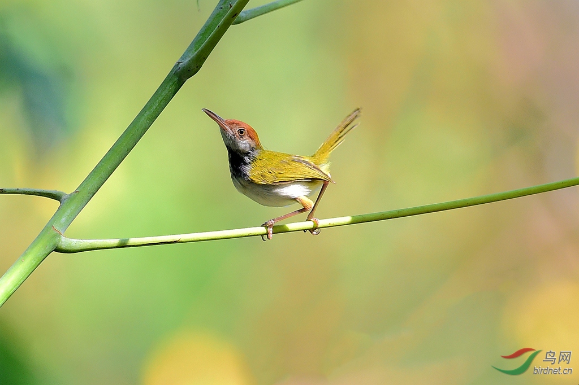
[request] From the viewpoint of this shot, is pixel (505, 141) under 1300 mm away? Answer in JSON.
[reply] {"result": true}
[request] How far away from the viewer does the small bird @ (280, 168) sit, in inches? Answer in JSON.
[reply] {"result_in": 15.3}
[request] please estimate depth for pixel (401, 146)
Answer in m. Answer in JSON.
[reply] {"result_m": 0.583}
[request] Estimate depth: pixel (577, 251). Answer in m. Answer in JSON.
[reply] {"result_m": 0.564}
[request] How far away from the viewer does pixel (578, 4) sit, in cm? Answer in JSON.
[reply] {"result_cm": 56.8}
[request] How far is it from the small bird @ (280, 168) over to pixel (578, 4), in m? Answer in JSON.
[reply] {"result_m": 0.321}
